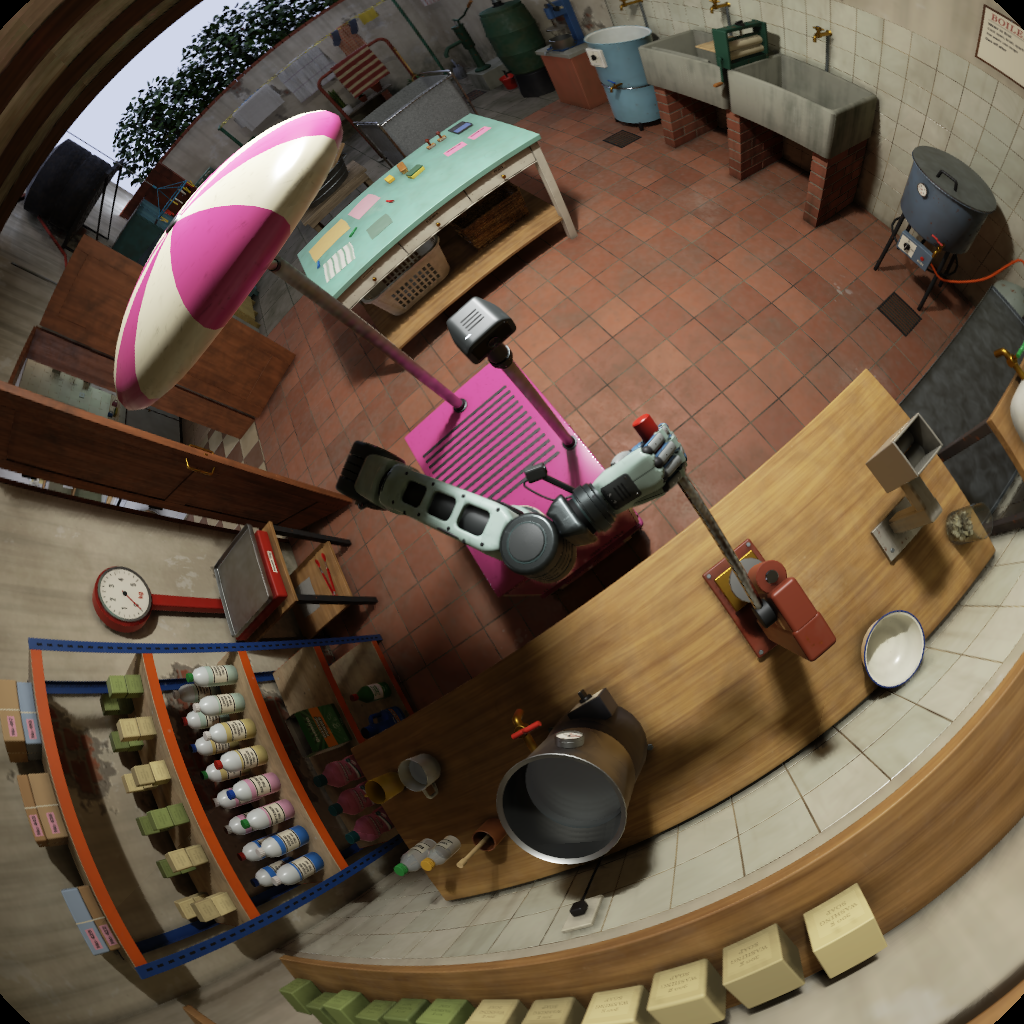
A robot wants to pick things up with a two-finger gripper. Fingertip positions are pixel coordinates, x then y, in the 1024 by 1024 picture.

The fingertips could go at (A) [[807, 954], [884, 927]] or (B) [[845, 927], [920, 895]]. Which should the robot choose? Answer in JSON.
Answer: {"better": "A", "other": "finger_hits_object"}

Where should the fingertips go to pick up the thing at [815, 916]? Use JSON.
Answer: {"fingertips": [[807, 952], [882, 909]]}

